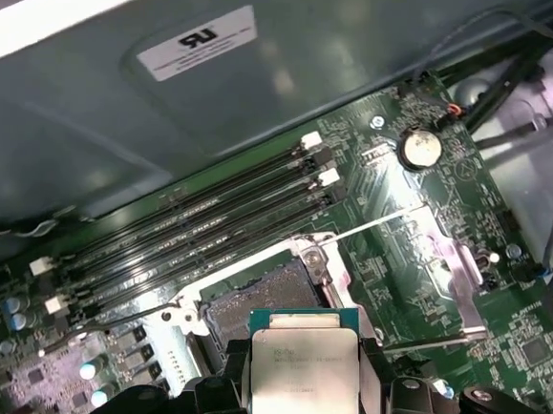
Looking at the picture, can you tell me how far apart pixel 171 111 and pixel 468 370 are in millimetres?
193

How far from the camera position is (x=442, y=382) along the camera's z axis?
182 mm

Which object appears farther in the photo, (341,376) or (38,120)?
(341,376)

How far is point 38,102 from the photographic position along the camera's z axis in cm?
9.0

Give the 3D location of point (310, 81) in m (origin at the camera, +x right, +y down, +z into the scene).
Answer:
(0.014, -0.053, 0.158)

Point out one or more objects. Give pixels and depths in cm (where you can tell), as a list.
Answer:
- round battery (420,147): 20.0 cm
- cpu cover (465,298)
- printed sticker (196,42): 9.5 cm

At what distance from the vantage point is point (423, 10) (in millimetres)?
139

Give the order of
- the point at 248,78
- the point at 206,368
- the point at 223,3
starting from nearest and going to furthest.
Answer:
the point at 223,3
the point at 248,78
the point at 206,368

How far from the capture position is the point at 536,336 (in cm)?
19.8

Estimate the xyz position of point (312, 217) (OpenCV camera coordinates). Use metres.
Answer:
(0.019, 0.006, 0.203)

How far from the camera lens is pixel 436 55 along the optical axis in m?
0.200

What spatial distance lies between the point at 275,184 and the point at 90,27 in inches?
5.28

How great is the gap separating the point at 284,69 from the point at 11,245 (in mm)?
157

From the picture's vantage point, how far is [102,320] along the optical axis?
20.0cm

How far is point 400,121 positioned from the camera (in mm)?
207

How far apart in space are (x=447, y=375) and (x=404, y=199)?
0.312 feet

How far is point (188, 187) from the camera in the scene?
0.673 feet

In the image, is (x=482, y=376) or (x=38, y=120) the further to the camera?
(x=482, y=376)
